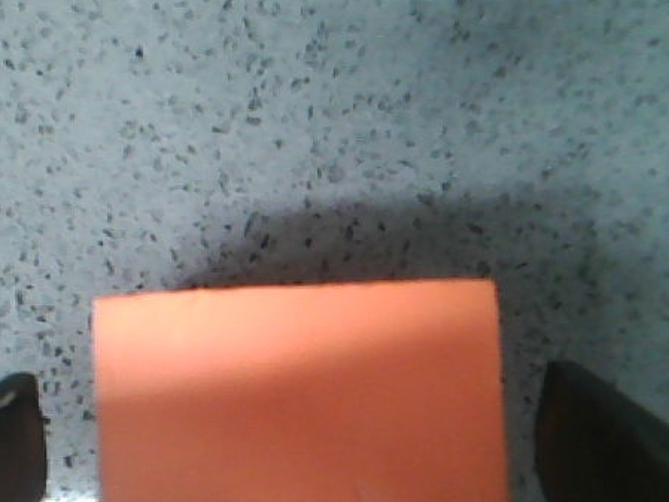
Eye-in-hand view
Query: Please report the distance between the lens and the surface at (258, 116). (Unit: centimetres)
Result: Estimated at 17.3 centimeters.
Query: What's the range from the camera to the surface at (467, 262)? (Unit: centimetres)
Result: 17.3 centimeters from the camera.
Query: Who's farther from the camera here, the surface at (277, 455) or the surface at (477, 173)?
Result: The surface at (477, 173) is the more distant one.
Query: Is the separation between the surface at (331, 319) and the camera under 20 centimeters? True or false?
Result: True.
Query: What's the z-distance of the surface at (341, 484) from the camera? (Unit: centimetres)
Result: Depth: 10.6 centimeters.
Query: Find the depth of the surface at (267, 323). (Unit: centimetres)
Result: Roughly 10.8 centimeters from the viewpoint.
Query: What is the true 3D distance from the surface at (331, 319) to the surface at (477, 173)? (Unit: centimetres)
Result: About 8.0 centimeters apart.
